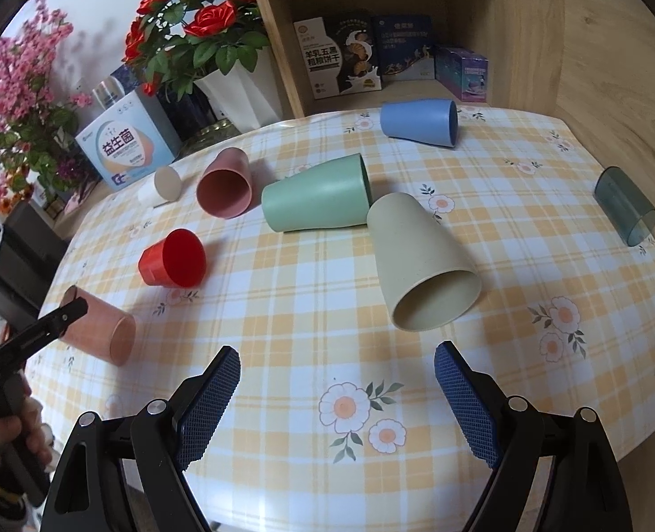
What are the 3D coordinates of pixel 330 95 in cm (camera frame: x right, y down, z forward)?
(0.6, -42.6, 59.7)

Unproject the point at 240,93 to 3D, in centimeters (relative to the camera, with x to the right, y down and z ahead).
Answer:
(-15.8, -31.2, 41.2)

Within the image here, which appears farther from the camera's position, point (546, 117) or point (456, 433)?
point (546, 117)

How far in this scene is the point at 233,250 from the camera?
1.007 ft

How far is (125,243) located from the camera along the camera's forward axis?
15.39 inches

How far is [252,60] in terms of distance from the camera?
0.32m

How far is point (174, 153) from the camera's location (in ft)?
1.95

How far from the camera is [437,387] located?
0.587 feet

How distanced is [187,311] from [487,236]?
32.3 cm

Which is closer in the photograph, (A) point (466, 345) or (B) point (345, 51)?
(A) point (466, 345)

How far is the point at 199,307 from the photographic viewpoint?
0.27 meters

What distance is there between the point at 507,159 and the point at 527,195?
7.9cm

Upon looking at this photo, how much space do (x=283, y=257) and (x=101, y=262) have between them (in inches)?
15.25

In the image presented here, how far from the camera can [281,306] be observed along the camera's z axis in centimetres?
24.9

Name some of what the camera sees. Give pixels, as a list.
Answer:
- wooden shelf [470, 18]
- dark teal cup [626, 211]

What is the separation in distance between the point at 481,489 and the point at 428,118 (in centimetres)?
40.2

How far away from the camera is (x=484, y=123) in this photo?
14.96 inches

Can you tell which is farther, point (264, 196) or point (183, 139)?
point (183, 139)
